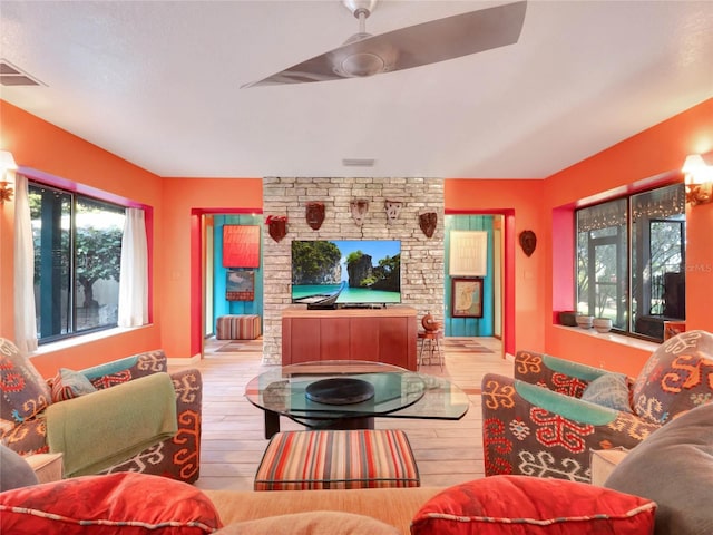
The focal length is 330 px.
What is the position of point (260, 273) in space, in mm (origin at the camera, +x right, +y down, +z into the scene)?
(-1896, 121, 6539)

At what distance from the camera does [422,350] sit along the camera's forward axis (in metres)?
4.66

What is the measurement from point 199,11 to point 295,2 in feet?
1.59

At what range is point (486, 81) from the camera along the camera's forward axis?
2242 millimetres

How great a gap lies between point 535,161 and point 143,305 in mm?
5218

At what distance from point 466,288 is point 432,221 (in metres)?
2.22

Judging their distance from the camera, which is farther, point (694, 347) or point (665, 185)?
point (665, 185)

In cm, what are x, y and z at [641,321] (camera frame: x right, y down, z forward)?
(301, 57, 351)

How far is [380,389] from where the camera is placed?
2.25 metres

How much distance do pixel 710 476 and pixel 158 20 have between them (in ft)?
8.48

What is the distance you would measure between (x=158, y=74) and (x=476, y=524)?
2.75 meters

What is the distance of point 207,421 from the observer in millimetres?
2830

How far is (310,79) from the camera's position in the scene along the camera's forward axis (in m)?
1.53

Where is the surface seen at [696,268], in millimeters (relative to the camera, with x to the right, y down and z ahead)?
(2681, 4, 2617)

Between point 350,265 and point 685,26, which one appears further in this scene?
point 350,265

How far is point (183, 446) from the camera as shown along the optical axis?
6.14 ft

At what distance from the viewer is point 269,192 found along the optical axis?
4.61 m

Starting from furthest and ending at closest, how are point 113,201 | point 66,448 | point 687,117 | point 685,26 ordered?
point 113,201, point 687,117, point 685,26, point 66,448

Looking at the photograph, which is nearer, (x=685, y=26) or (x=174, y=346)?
(x=685, y=26)

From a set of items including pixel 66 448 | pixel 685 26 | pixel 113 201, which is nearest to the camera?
pixel 66 448

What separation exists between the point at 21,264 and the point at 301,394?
2.64 metres

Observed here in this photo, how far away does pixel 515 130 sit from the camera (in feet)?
10.0

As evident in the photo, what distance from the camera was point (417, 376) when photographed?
8.33ft
